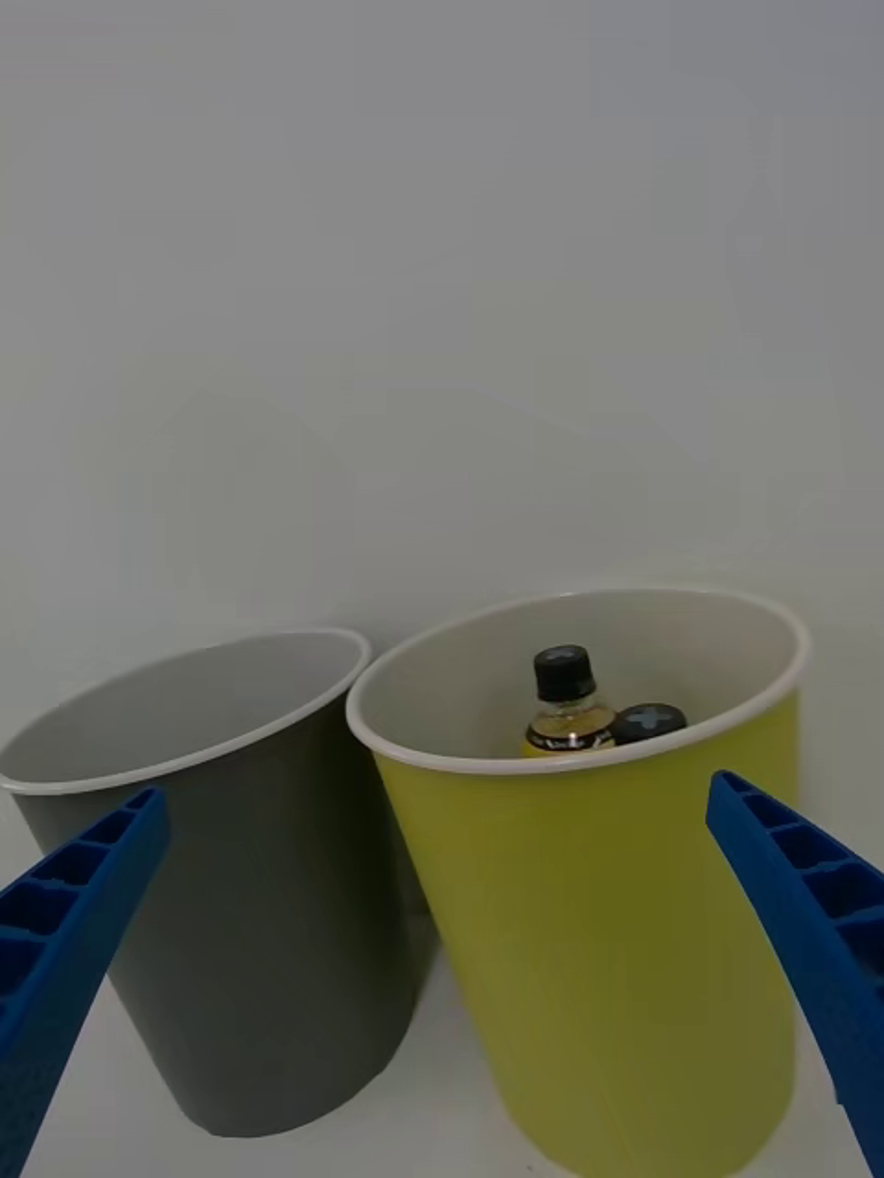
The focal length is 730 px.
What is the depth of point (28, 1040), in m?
0.091
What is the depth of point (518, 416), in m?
0.399
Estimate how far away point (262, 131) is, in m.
0.408
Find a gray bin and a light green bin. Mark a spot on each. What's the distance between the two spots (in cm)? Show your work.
Gray bin: pixel (240, 958), depth ≈ 35.2 cm
Light green bin: pixel (610, 958), depth ≈ 27.4 cm
Gap across the image ≈ 16.8 cm
Depth gap = 35.2 - 27.4 = 7.8 cm
Total distance = sqrt(gap across the image^2 + depth gap^2) = sqrt(16.8^2 + 7.8^2) = 18.5 cm
